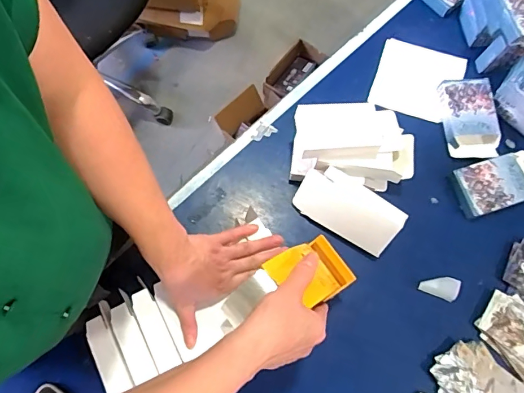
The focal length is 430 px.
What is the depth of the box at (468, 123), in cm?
69.9
